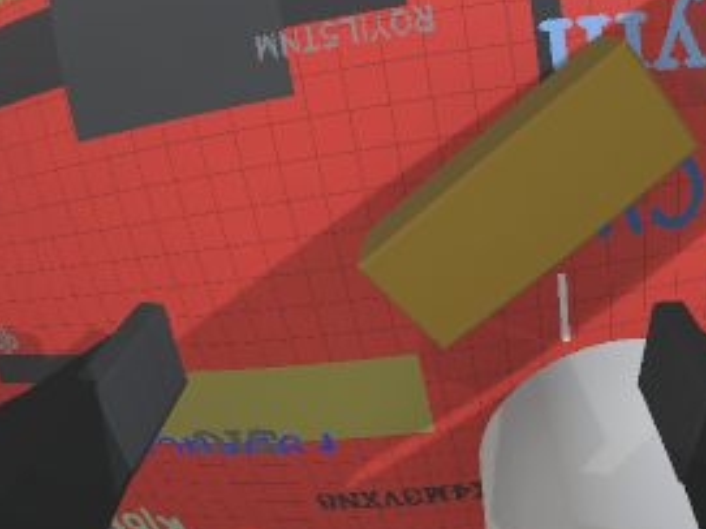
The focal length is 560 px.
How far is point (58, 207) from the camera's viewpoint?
155 mm

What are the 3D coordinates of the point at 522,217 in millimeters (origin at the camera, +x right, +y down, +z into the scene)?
(35, -10, 112)

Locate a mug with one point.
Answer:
(587, 509)

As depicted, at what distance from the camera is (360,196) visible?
0.140 meters

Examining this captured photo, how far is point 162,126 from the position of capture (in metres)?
0.139

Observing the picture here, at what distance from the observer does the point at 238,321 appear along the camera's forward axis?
162mm

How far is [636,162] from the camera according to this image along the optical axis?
0.337 ft

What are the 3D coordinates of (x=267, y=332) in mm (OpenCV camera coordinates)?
(-25, 20, 162)

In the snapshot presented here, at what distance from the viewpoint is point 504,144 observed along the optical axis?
0.107 metres

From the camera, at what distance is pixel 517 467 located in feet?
0.442

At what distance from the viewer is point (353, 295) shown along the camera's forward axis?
0.499 feet

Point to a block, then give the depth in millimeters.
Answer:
(527,191), 109 millimeters
